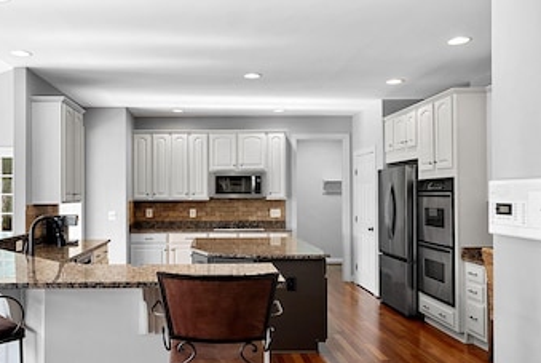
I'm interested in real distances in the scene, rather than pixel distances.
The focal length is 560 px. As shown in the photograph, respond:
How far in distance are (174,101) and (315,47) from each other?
298cm

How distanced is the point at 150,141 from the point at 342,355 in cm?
450

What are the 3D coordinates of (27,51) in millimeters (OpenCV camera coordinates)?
(-1995, -1063, 4409)

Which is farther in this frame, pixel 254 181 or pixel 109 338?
pixel 254 181

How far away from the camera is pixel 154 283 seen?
2.45m

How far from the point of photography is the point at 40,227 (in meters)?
5.30

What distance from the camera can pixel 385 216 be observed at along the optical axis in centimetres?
667

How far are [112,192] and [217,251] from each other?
3.25 metres

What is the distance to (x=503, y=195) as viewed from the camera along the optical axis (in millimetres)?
2460

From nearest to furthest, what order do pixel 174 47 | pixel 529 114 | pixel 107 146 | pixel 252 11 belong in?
pixel 529 114 < pixel 252 11 < pixel 174 47 < pixel 107 146

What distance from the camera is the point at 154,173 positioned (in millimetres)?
7998

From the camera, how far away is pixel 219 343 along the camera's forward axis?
208 centimetres

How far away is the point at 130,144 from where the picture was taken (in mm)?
7736

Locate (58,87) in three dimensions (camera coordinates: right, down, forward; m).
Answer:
(-2.30, -1.02, 5.86)

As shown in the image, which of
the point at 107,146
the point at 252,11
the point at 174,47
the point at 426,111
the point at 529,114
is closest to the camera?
the point at 529,114

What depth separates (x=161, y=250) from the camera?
7760mm

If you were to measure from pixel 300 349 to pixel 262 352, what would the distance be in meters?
2.55

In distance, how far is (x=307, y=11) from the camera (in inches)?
146

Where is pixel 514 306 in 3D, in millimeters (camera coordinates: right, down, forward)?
(982, 506, 2422)

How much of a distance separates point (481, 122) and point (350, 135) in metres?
3.36

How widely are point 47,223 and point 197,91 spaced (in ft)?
7.49

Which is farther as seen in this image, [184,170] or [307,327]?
[184,170]

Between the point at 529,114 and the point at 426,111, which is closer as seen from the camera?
the point at 529,114
